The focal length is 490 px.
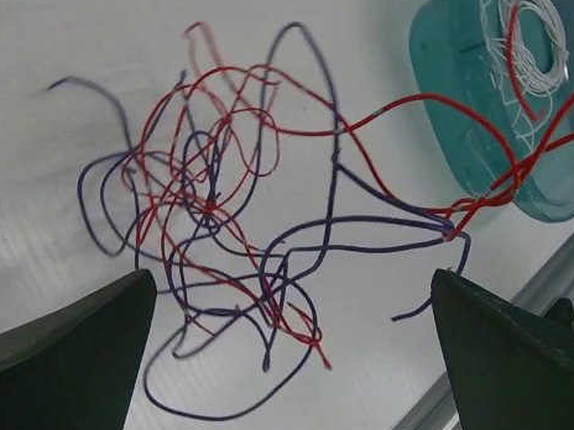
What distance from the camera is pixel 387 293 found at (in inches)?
15.57

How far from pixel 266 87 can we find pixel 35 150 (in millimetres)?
157

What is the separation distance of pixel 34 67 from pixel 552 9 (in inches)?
23.26

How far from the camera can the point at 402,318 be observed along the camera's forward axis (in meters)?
0.403

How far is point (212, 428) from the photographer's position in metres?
0.295

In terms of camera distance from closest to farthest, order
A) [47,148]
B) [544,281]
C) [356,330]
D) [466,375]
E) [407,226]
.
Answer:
[466,375], [47,148], [356,330], [407,226], [544,281]

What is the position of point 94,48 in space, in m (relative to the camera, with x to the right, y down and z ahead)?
(-0.108, -0.094, 0.276)

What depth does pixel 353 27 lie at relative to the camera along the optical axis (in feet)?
1.308

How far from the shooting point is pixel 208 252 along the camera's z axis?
305 millimetres

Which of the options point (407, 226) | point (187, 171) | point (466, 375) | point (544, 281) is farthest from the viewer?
point (544, 281)

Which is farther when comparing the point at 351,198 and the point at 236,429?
the point at 351,198

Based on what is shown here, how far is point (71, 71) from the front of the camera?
10.52 inches

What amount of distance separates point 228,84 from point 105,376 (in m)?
0.246

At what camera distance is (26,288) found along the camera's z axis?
0.244 meters

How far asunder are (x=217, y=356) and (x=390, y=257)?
0.564 ft

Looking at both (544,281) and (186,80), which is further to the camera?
(544,281)

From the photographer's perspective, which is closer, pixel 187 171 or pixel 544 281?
pixel 187 171

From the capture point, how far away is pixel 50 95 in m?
0.260

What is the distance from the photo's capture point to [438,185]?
17.56 inches

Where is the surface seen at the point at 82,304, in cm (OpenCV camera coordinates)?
(-4.8, 2.1, 11.4)

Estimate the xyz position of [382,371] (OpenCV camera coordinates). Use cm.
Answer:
(7.7, 12.6, 38.5)

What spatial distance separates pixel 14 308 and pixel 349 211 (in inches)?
9.25

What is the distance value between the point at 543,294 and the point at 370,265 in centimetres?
28.6
